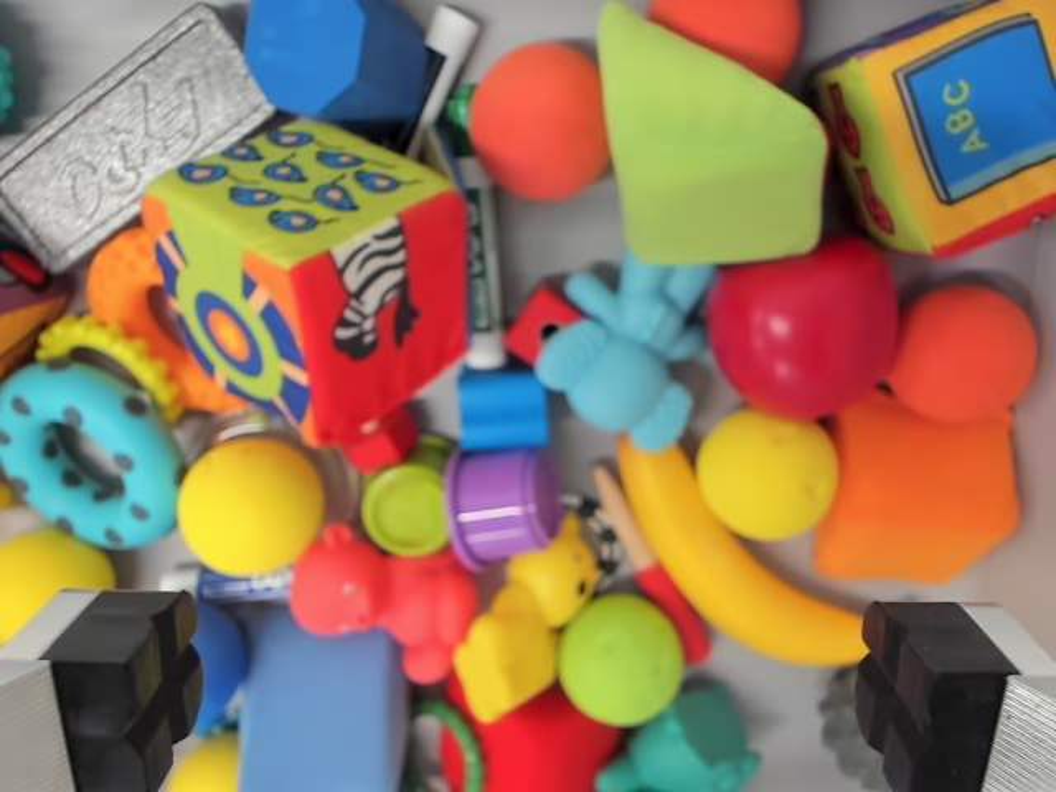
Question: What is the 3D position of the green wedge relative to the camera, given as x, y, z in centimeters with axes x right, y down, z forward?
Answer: [5.4, -8.4, 28.1]

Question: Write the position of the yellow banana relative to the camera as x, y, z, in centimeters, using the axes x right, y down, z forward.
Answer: [8.5, 8.0, 39.0]

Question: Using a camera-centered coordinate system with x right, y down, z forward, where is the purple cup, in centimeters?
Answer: [-1.7, 4.8, 37.0]

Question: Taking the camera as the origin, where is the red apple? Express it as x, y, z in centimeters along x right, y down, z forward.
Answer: [10.4, -2.8, 32.9]

